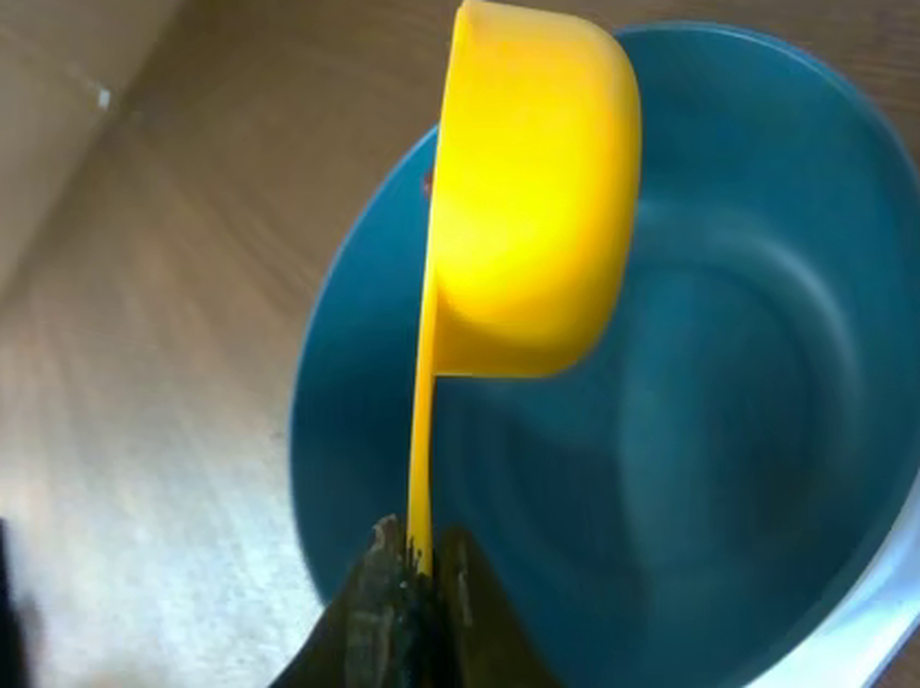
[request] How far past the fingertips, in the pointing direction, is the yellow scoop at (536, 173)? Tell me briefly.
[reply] The yellow scoop at (536, 173): 3.4 centimetres.
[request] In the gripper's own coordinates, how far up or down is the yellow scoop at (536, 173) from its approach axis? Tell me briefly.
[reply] 4.3 centimetres up relative to the gripper axis.
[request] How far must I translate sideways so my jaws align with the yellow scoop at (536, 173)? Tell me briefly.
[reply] 1.6 centimetres right.
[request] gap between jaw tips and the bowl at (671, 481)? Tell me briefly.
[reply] approx 12.3 centimetres
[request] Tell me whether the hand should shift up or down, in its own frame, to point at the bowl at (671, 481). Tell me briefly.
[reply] Move the gripper down.
